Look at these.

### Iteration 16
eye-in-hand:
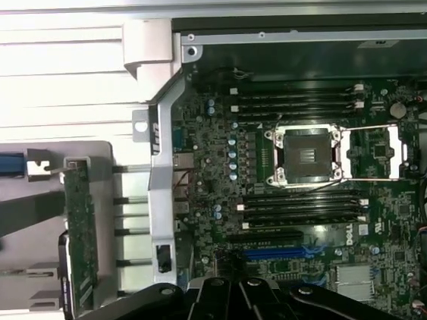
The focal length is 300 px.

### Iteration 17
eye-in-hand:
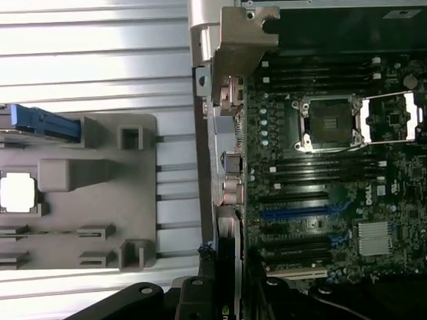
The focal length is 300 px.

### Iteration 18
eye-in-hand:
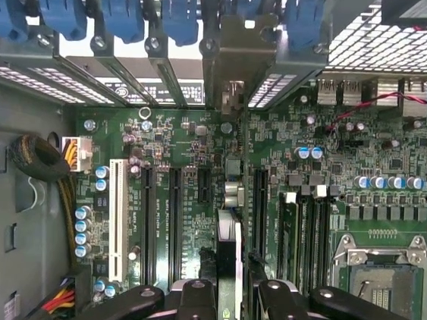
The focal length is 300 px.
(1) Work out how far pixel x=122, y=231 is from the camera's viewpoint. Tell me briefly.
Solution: 21.2 centimeters.
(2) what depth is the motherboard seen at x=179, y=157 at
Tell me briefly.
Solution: Depth: 22.1 centimeters.
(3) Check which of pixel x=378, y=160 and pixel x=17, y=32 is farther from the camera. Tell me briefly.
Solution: I think pixel x=378, y=160.
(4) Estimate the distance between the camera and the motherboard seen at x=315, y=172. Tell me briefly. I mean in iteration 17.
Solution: Roughly 39.8 centimeters.
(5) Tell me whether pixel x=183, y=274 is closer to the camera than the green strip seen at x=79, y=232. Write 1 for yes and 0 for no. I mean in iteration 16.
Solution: 1
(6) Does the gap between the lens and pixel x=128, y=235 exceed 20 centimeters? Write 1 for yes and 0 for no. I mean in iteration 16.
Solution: 1
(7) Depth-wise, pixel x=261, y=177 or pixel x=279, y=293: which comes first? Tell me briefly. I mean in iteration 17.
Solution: The nearer one is pixel x=279, y=293.
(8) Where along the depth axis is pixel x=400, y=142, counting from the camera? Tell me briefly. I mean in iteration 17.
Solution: I'd estimate 40.5 centimeters.
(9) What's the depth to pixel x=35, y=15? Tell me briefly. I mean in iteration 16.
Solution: I'd estimate 37.5 centimeters.
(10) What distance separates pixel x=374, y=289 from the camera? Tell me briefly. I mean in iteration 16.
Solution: It's about 35.8 centimeters away.
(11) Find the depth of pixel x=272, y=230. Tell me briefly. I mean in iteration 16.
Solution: It's 36.1 centimeters away.
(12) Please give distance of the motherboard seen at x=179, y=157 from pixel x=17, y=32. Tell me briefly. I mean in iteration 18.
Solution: It's about 13.0 centimeters.
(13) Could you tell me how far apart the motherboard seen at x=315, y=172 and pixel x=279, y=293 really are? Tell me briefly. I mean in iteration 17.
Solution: It's about 32.2 centimeters.
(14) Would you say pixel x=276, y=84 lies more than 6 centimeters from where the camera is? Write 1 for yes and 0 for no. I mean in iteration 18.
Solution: 1
